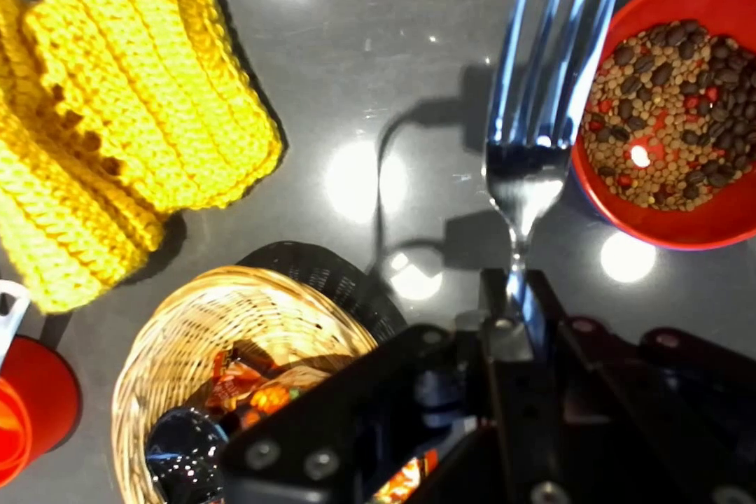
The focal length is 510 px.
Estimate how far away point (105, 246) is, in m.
0.271
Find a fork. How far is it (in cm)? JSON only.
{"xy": [527, 149], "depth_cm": 14.9}
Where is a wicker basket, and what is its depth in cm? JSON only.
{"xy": [241, 303], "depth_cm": 29.9}
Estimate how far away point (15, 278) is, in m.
0.340
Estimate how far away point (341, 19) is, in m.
0.308
